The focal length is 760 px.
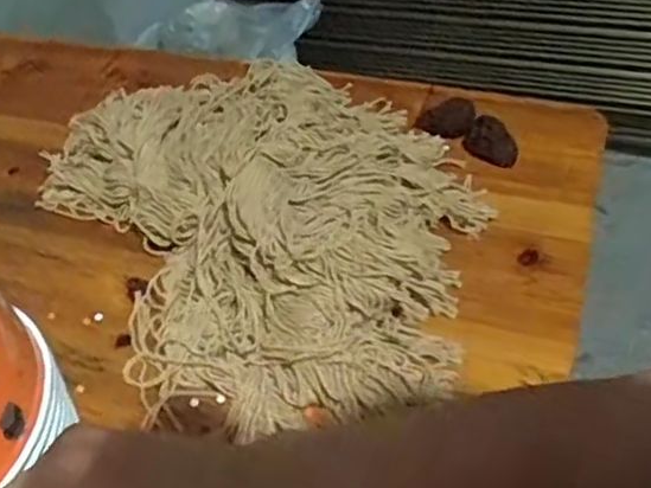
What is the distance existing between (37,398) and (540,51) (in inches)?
14.11

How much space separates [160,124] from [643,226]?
3.542 ft

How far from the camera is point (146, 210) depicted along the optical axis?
54.1cm

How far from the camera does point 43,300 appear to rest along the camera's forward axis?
1.694ft

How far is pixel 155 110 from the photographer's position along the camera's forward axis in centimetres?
58.2

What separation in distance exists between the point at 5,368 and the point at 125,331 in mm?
160

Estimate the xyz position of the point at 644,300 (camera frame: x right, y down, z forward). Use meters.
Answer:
(0.550, 0.095, 1.378)

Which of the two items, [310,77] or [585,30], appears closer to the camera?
[585,30]

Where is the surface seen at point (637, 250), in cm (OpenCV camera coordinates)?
(55.1, 0.9, 140.2)

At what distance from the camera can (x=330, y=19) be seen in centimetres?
150.1

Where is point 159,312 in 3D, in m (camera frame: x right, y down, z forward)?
(-0.110, 0.045, 0.499)

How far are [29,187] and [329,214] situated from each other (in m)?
0.271

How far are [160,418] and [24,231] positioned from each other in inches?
8.61

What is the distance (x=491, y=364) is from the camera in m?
0.464

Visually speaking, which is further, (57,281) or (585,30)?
(57,281)

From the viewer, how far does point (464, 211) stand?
0.545 m

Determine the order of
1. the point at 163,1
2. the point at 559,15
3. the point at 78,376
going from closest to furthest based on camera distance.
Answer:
the point at 559,15 < the point at 78,376 < the point at 163,1

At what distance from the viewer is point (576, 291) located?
49.7 cm

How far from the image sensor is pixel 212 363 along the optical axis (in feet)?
1.509

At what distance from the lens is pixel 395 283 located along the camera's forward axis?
0.468 metres

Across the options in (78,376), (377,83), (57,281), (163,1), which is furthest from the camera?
(163,1)

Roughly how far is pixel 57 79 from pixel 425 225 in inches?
16.19

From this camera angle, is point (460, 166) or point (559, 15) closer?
point (559, 15)
